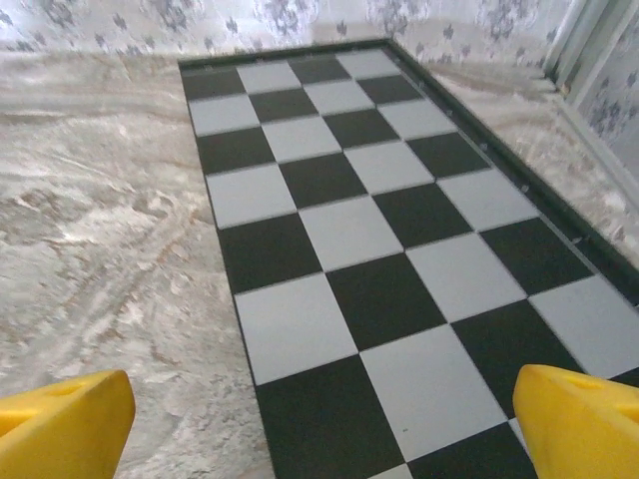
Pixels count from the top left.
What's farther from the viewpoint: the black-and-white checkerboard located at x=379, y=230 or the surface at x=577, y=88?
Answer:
The surface at x=577, y=88
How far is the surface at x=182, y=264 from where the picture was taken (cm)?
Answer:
22.0 centimeters
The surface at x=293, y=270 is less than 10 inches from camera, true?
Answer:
Yes
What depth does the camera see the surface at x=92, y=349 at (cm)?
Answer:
18.6 centimeters
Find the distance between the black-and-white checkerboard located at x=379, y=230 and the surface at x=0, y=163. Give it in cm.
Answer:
26.9 centimeters
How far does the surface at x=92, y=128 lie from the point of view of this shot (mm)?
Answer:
301 millimeters
